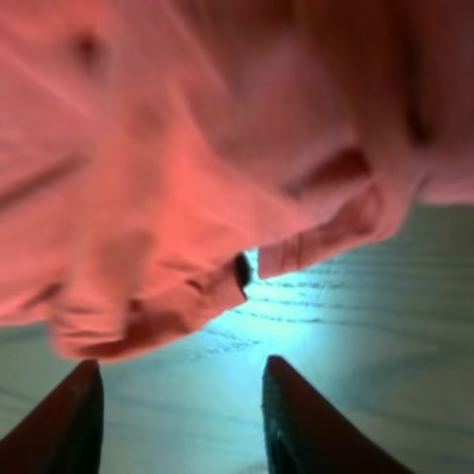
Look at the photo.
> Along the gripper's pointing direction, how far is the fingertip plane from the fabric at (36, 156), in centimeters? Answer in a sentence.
In the gripper's forward direction, the gap from the tips to the fabric at (36, 156) measures 11.1 centimeters.
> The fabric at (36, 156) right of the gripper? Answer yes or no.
No
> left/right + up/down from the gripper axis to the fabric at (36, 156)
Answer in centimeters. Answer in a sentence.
To line the gripper up with the fabric at (36, 156) in its own frame, it should move 6.3 centimeters left and 2.5 centimeters up.
